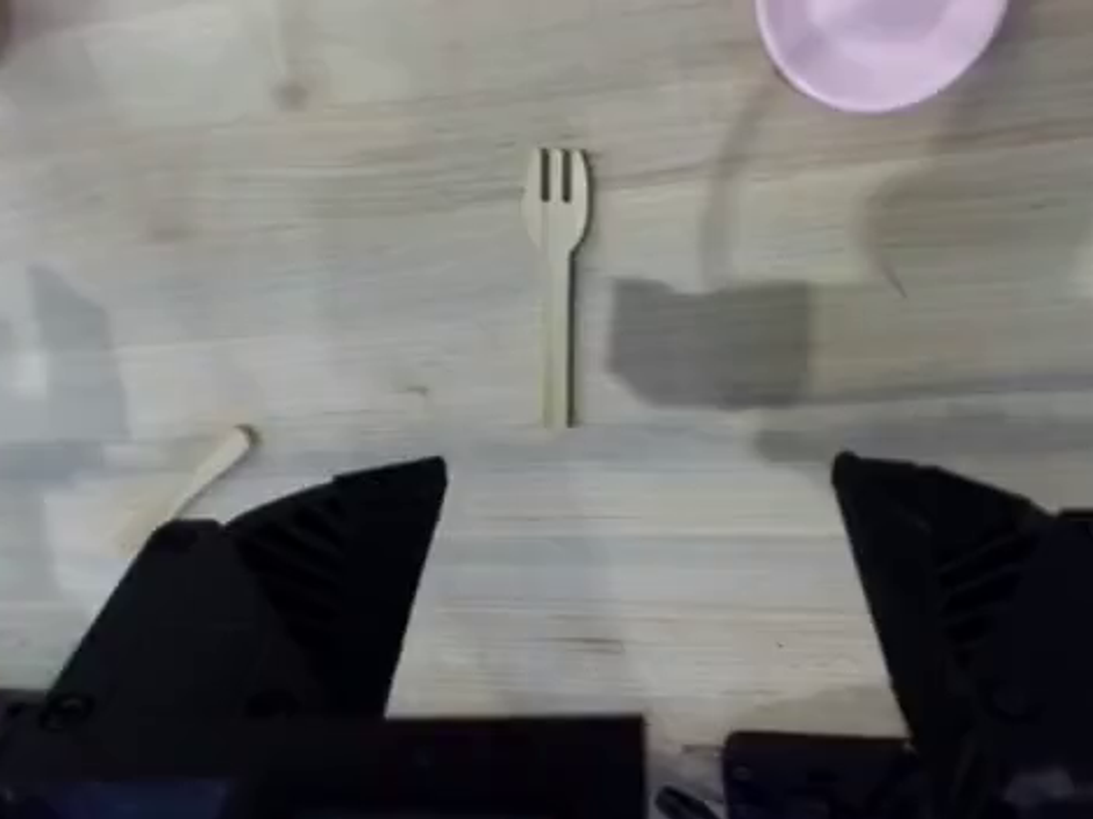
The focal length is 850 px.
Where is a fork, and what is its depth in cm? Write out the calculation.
Pixel: (554, 266)
Opposite edges: (542, 417), (561, 148)
Apparent size = √((561 - 542)² + (417 - 148)²) = 270 px
True size ≈ 10.9 cm
Depth = focal length · true size / apparent size = 850 · 10.9 / 270 = 34.3 cm
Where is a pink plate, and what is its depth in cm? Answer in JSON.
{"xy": [880, 43], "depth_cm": 27.9}
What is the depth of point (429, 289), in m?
0.353
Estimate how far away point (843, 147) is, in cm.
29.7
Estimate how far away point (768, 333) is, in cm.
32.4
